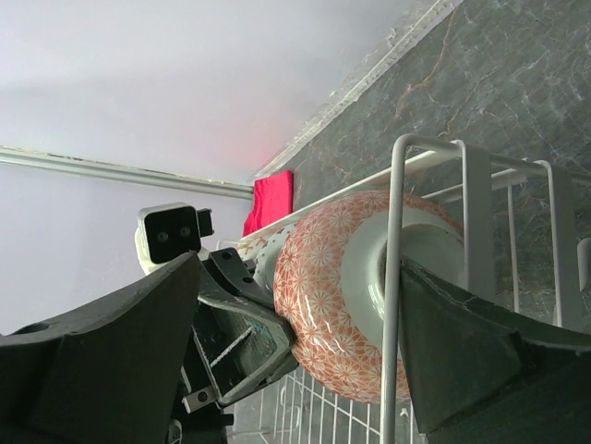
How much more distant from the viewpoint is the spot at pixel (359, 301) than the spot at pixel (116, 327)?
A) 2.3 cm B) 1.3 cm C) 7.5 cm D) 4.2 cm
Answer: C)
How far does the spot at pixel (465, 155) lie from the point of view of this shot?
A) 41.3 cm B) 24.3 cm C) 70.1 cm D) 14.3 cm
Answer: D)
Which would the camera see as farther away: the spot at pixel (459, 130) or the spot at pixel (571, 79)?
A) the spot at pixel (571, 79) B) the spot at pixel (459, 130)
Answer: B)
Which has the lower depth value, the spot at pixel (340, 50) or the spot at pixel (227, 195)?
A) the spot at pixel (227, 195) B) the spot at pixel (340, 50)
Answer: B)
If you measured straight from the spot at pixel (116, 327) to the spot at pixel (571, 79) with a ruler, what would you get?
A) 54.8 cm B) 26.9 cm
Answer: B)
